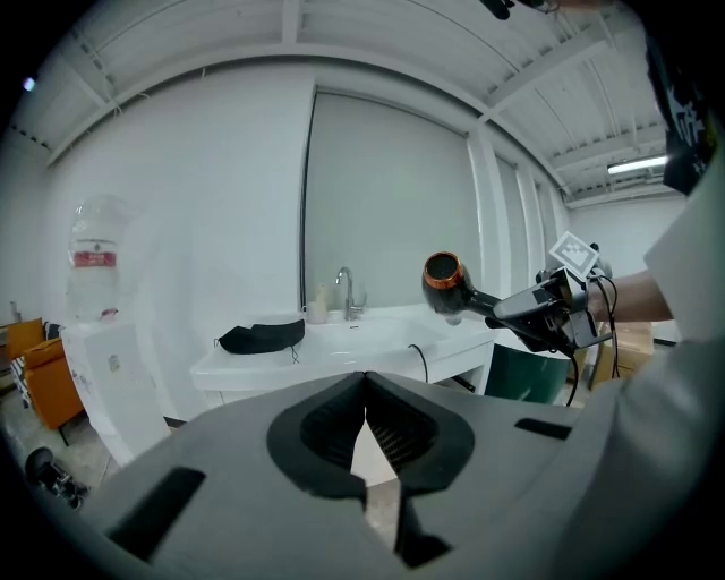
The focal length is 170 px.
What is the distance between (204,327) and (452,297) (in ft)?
3.357

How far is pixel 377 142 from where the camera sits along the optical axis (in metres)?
1.060

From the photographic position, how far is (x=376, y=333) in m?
0.808

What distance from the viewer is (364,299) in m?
1.065

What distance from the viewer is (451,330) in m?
0.659

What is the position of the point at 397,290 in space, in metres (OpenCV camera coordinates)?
(0.233, 0.006, 1.136)

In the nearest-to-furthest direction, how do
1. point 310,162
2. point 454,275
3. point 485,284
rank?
point 454,275
point 310,162
point 485,284

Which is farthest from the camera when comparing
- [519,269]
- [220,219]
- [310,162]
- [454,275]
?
[519,269]

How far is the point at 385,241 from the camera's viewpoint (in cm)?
109.9

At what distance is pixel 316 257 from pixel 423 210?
2.840 ft

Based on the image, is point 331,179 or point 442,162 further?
point 442,162

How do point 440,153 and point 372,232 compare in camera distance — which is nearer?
point 372,232

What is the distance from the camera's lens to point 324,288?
82.5 cm

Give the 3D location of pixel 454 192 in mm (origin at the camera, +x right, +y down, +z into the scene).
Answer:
(824, -873, 1298)

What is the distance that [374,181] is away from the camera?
1.063 meters

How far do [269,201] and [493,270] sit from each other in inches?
69.12

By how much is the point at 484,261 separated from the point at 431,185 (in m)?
0.840

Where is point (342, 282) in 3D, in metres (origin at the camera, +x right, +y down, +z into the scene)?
(-0.118, -0.042, 1.019)

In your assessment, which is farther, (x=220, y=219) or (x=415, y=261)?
(x=415, y=261)

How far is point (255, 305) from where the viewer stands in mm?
741

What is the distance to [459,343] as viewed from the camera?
49.6 cm

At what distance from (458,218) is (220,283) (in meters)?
1.742

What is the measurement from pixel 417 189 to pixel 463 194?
55.9 centimetres
